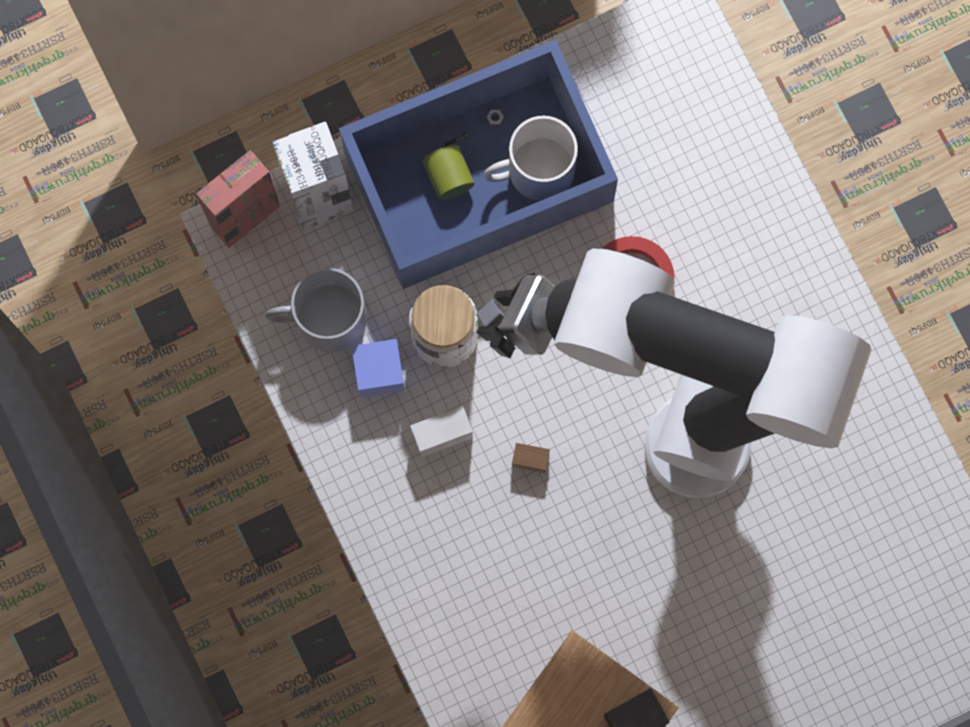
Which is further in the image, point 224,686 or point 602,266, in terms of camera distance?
point 224,686

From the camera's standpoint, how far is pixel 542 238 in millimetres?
3595

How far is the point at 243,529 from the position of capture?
4172 mm

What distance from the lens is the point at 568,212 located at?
11.645 ft

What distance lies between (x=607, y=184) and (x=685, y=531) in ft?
1.495

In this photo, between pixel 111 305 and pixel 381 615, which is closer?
pixel 381 615

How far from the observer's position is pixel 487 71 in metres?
3.512

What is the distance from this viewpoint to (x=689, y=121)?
3623 millimetres

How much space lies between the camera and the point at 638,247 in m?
3.568

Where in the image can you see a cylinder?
[448, 172]

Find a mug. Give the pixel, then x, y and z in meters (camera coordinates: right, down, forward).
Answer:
[326, 310], at (-0.206, -0.069, 3.574)

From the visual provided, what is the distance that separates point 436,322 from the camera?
3.441 meters

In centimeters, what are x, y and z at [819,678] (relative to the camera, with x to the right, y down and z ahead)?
(42.4, 39.9, 349.0)

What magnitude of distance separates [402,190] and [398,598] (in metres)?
0.536

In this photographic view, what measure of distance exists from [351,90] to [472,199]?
751 millimetres

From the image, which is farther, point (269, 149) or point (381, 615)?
point (269, 149)

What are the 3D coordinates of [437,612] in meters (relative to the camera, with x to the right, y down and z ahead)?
(-0.060, 0.318, 3.507)

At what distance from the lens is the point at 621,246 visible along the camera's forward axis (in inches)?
140.46

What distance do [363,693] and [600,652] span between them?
2.918 feet
